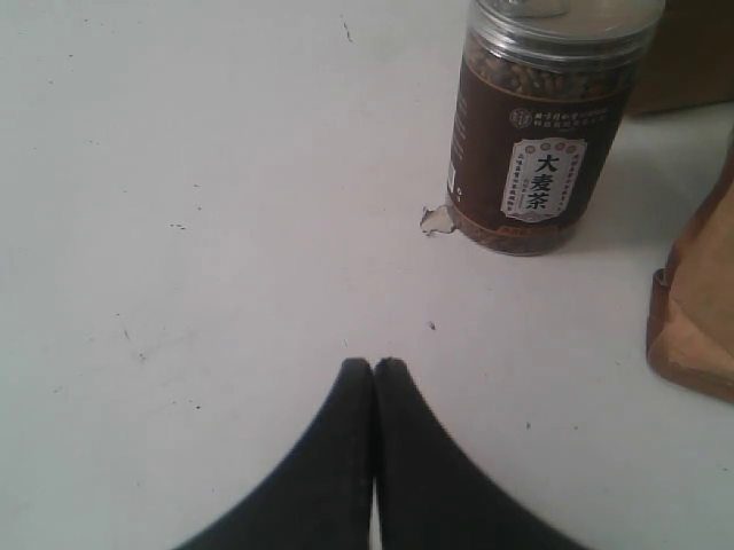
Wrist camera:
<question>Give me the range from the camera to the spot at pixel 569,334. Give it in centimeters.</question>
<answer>About 26 centimeters</answer>
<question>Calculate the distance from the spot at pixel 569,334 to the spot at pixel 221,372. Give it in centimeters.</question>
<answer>About 16 centimeters</answer>
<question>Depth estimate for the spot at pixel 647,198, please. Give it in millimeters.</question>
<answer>About 323 millimeters</answer>
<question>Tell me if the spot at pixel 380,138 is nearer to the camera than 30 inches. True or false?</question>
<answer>True</answer>
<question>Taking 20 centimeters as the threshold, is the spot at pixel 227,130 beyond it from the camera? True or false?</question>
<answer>True</answer>
